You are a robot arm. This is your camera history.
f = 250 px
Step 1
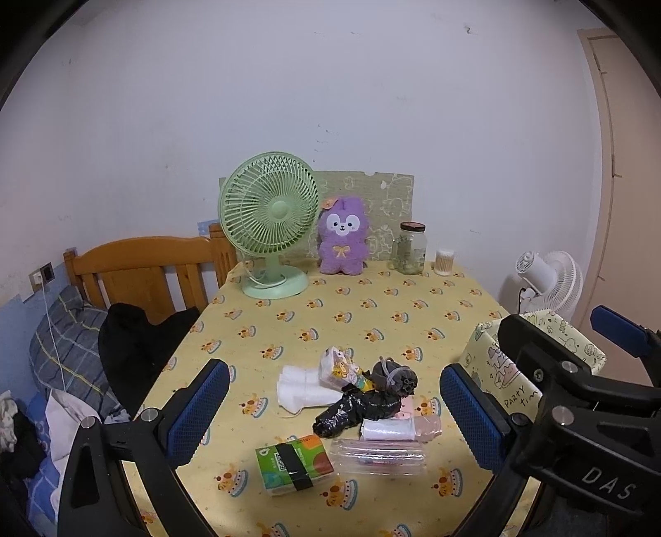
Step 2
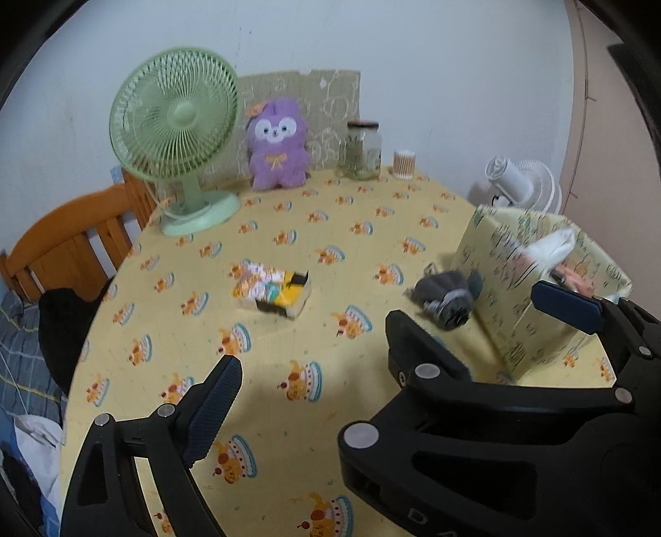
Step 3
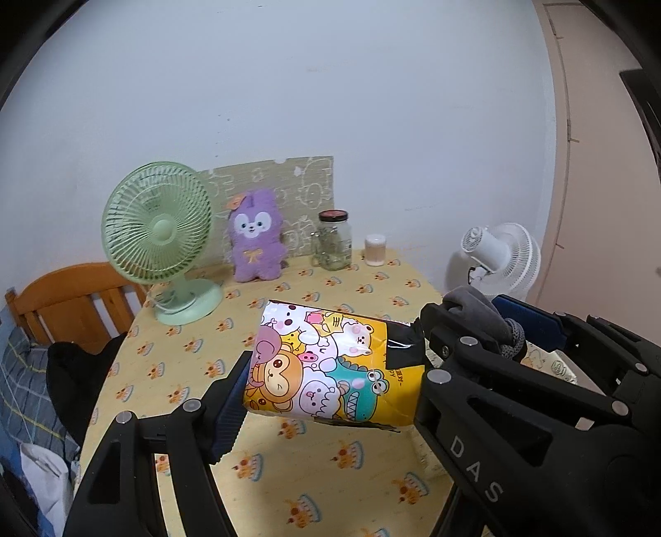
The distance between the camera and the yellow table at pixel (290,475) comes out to 22.4 cm.
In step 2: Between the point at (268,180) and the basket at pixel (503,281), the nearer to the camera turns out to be the basket at pixel (503,281).
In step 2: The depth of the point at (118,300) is 27.2 cm.
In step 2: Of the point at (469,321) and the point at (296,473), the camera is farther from the point at (469,321).
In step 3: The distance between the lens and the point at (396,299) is 52.0 cm.
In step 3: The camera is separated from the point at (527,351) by 26.4 cm.
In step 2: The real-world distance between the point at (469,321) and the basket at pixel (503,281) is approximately 6.6 cm.
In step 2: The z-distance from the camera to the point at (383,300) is 26.8 cm.
